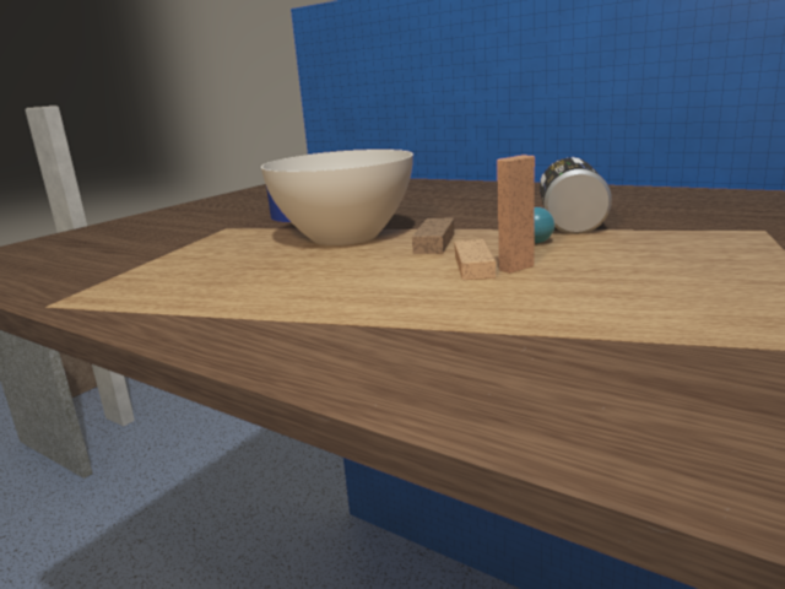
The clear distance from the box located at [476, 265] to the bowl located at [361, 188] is 10 cm.
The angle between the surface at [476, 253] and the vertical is 90°.
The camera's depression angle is 19°.
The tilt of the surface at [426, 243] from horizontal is 90°.
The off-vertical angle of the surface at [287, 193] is 17°.
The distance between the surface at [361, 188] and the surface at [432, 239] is 10 cm.
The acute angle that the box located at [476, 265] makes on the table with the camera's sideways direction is 89°.
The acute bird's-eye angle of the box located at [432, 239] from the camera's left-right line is 76°.
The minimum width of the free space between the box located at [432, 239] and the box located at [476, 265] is 2 cm.
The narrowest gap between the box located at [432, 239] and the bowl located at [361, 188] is 4 cm.
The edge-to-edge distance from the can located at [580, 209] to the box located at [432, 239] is 11 cm.
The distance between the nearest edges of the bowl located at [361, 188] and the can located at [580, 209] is 16 cm.
